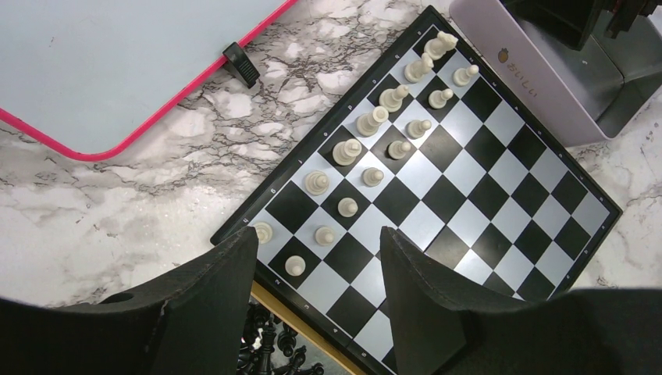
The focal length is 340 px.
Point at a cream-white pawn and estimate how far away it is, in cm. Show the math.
Pixel: (463, 74)
Endpoints: (455, 83), (474, 64)
Apparent size = √((474 - 455)² + (83 - 64)²) = 27 px
Actual size ≈ 2.3 cm
Depth = focal length × actual size / apparent size = 340 × 2.3 / 27 = 29.0 cm
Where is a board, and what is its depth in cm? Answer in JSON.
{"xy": [488, 195], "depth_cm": 31.0}
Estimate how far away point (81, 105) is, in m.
0.215
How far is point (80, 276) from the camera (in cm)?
25.9
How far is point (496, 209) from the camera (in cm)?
31.1
